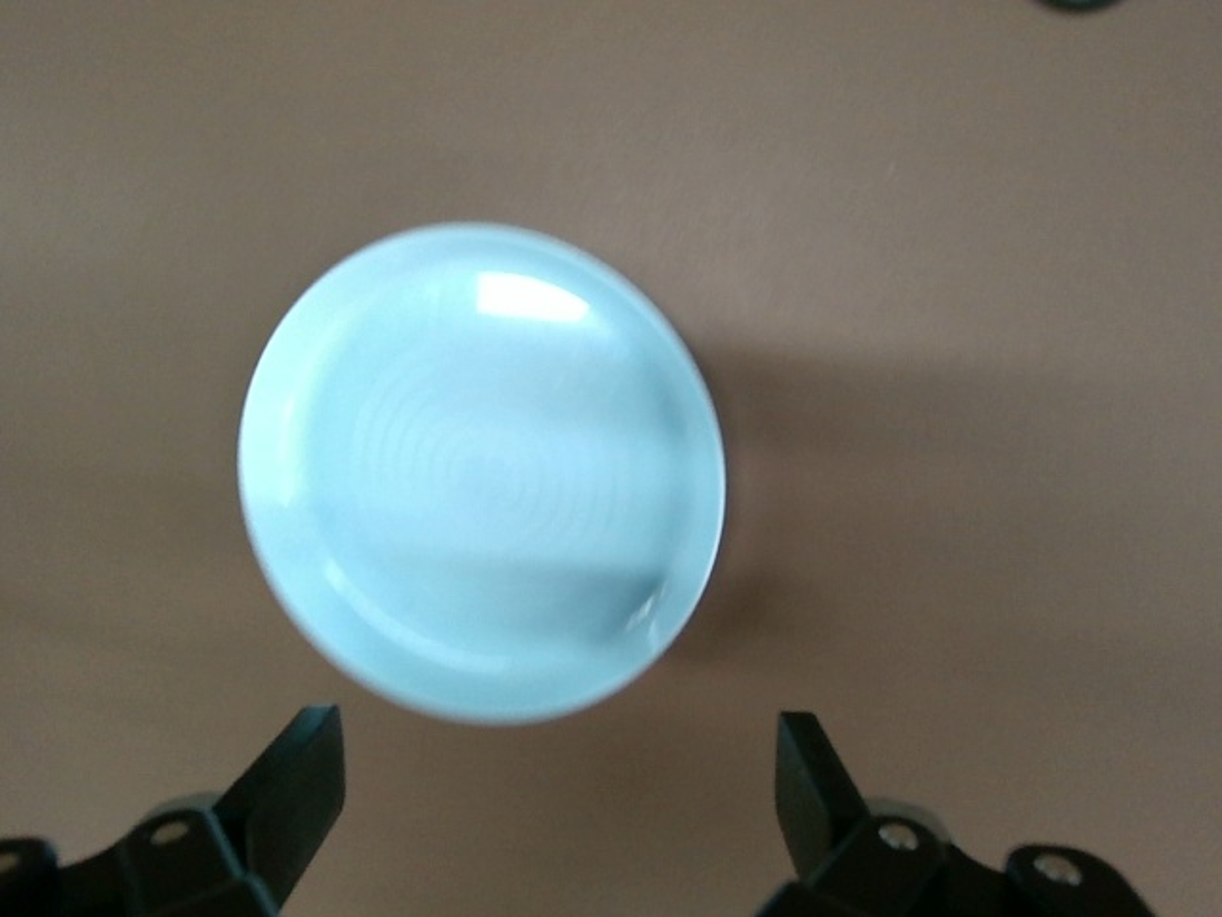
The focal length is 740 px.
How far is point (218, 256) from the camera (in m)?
0.285
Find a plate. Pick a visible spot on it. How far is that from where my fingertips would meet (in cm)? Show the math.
Where the fingertips would meet: at (567, 730), depth ~ 16.4 cm
Plate: at (482, 459), depth ~ 28.2 cm
Ahead = object depth - fingertip depth = 28.2 - 16.4 = 11.8 cm
Right of the fingertips ~ -4.0 cm
Down from the fingertips ~ -6.1 cm
Distance = sqrt(ahead**2 + right**2 + down**2) = sqrt(11.8**2 + (-4.0)**2 + (-6.1)**2) = 13.9 cm
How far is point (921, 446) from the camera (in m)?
0.260
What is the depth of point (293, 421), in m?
0.284
